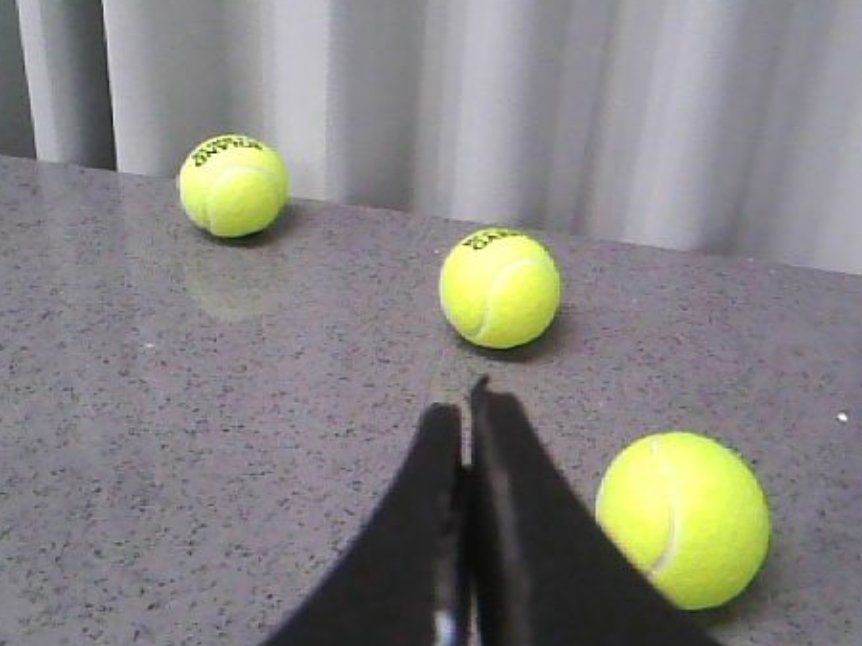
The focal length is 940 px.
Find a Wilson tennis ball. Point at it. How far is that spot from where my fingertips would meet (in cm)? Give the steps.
Where the fingertips would meet: at (479, 470), depth ≈ 11.7 cm
Wilson tennis ball: at (234, 177), depth ≈ 59.1 cm
Forward = object depth − fingertip depth = 59.1 − 11.7 = 47.4 cm
Right of the fingertips ≈ -14.1 cm
Down from the fingertips ≈ -5.4 cm
Straight-line distance = √(forward² + right² + down²) = √(47.4² + (-14.1)² + (-5.4)²) = 49.7 cm
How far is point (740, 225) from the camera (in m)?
0.698
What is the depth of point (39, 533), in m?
0.391
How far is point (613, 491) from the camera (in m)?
0.374
